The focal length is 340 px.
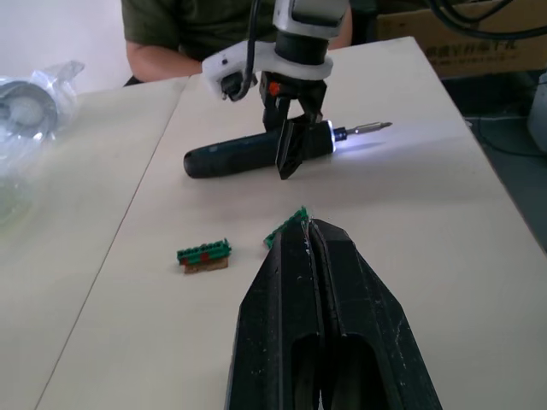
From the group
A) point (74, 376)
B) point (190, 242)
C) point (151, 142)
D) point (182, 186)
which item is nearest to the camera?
point (74, 376)

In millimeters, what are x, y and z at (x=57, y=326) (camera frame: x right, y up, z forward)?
(-196, -109, 296)

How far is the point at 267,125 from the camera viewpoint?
1.168ft

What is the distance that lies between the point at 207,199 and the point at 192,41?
53.3cm

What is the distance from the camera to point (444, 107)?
405 millimetres

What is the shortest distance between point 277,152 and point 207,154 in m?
0.08

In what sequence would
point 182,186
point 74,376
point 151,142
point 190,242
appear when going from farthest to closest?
point 151,142 > point 182,186 > point 190,242 > point 74,376

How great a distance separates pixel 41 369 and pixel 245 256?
191 mm

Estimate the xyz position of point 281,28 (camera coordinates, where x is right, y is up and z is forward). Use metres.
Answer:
(0.005, 0.149, 0.279)

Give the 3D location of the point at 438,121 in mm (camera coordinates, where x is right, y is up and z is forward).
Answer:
(192, 98, 389)

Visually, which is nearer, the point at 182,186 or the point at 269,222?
the point at 269,222

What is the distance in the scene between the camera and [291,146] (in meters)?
0.34

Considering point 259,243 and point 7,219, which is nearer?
point 259,243

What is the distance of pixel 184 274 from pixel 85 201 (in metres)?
0.20

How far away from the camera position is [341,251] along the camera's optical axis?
0.07m

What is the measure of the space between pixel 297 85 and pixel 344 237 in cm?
26.6

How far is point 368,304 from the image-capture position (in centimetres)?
6.1

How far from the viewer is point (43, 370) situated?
0.886ft

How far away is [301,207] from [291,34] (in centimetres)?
15.8

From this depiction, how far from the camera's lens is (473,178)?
0.32 m

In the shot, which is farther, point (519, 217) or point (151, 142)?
point (151, 142)

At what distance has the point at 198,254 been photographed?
0.30 metres

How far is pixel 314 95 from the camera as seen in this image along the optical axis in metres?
0.32
